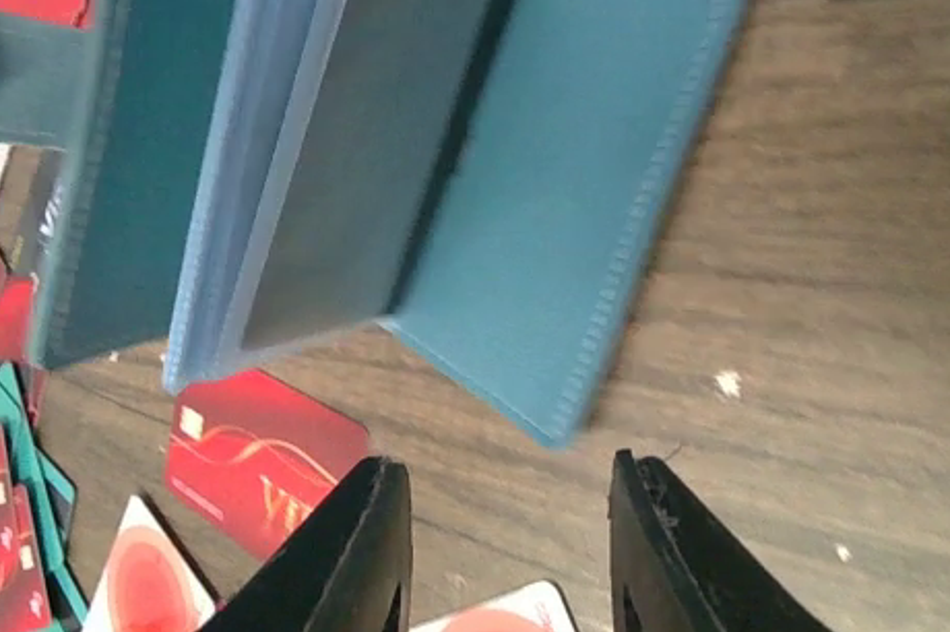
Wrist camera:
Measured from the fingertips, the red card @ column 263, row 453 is 163 millimetres away.
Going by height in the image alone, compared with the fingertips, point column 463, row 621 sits lower.
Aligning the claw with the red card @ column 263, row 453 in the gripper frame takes 72 millimetres left and 93 millimetres down.
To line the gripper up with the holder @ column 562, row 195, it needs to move 12 millimetres right.
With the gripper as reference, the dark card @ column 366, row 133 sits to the left.
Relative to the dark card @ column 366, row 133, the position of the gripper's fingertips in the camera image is lower.
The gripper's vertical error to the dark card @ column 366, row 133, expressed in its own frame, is 18 millimetres up.
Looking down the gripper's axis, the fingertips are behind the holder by 91 millimetres.
